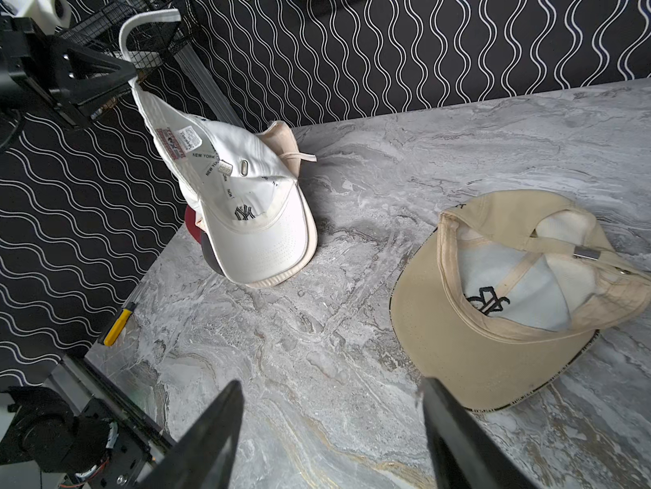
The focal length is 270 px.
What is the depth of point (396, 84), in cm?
62.8
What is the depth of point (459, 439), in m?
0.070
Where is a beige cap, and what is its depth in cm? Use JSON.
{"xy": [511, 287], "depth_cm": 34.4}
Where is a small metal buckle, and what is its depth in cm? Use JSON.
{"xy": [582, 252], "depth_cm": 30.0}
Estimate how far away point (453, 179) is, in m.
0.477
